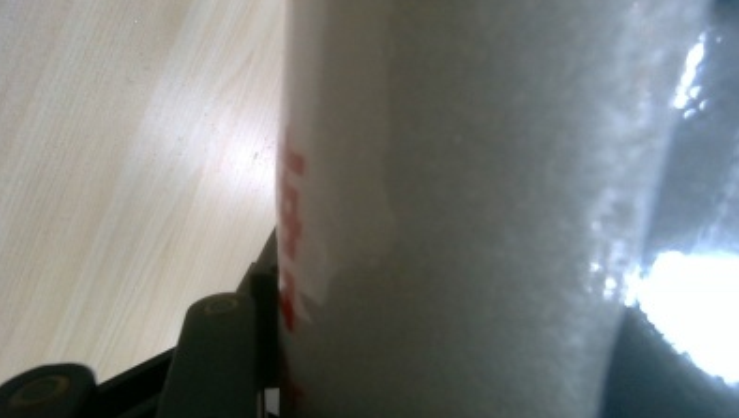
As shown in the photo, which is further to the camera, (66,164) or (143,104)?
(143,104)

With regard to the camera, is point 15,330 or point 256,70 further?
point 256,70

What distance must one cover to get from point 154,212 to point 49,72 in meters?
0.11

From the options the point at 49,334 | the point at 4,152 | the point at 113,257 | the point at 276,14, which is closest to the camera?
the point at 4,152

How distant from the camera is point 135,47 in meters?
0.19

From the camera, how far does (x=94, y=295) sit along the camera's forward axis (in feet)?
0.73

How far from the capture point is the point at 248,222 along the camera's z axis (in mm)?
381

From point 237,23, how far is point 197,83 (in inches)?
1.92

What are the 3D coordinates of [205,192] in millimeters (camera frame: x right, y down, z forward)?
(-118, -12, 291)

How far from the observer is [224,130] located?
0.29 meters

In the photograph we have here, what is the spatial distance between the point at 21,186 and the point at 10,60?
49 mm

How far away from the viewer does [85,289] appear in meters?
0.21

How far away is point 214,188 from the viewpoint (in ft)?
0.99

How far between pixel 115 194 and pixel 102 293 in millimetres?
62

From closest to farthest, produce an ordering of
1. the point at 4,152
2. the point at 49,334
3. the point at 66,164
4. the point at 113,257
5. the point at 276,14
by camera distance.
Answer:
1. the point at 4,152
2. the point at 66,164
3. the point at 49,334
4. the point at 113,257
5. the point at 276,14

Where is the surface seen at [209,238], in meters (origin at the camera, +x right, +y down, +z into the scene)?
(-0.127, 0.024, 0.321)

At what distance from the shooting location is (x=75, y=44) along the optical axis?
0.529ft

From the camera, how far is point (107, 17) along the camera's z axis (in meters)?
0.17

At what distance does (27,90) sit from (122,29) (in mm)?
50

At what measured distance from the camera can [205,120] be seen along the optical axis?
262 mm

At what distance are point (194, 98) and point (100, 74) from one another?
0.07m

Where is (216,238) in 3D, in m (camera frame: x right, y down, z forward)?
(-0.126, 0.025, 0.332)

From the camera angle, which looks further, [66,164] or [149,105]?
[149,105]
